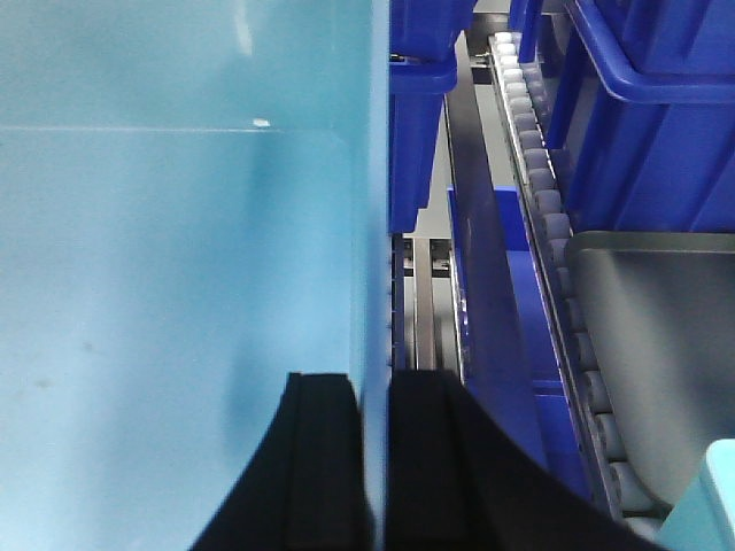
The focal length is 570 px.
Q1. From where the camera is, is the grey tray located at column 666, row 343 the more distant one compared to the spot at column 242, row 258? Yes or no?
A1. yes

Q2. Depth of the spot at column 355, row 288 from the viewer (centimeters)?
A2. 24.8 cm

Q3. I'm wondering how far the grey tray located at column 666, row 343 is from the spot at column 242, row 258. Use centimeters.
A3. 35.4 cm

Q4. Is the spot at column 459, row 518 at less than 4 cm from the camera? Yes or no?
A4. no

